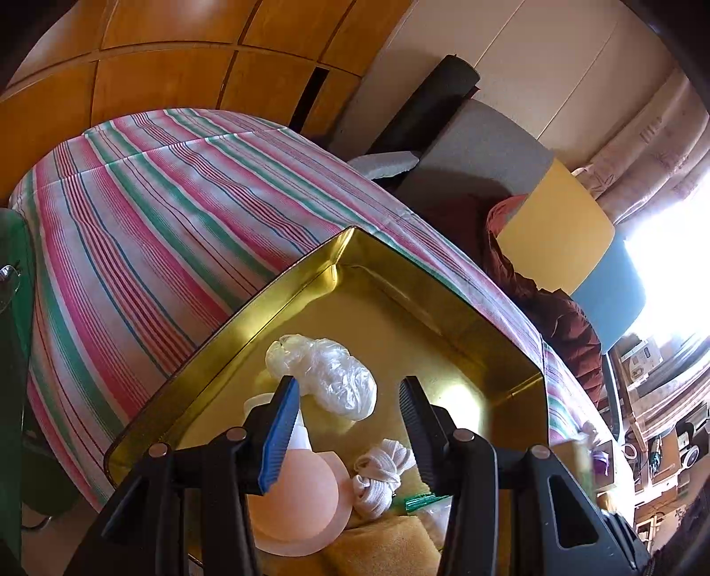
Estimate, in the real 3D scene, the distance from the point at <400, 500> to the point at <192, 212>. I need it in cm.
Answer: 31.6 centimetres.
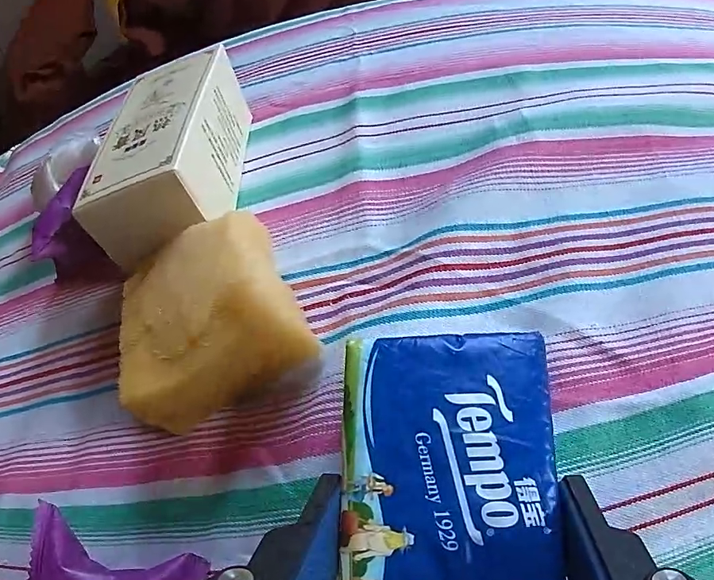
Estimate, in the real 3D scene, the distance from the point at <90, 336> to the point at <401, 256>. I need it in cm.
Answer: 14.1 centimetres.
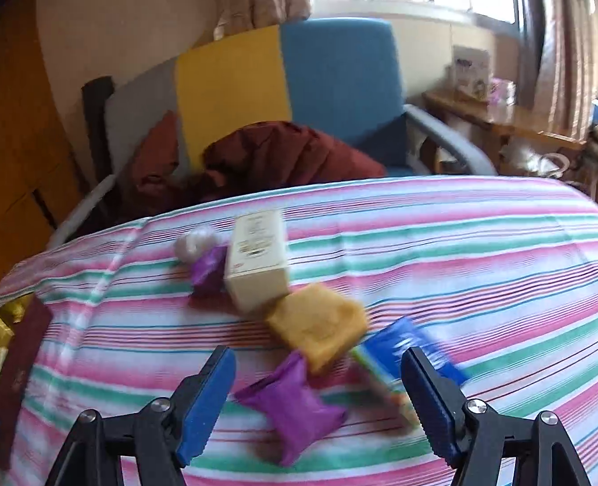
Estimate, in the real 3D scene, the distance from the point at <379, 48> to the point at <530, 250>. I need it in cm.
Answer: 80.7 centimetres.
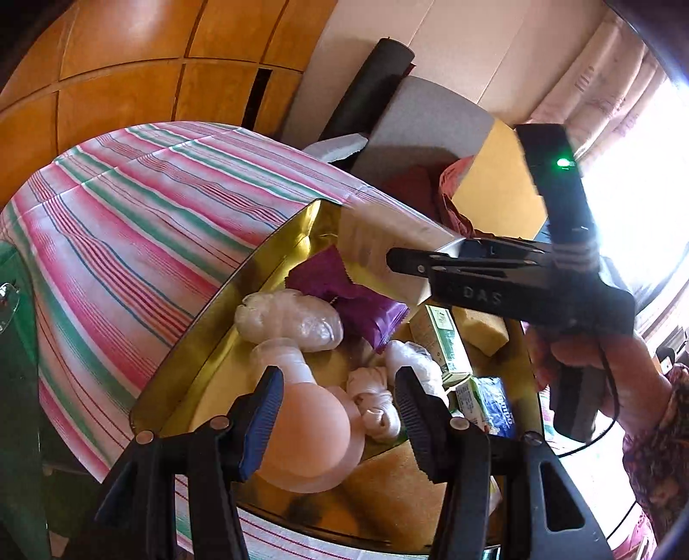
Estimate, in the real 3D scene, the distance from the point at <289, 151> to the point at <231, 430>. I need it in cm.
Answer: 52.4 centimetres.
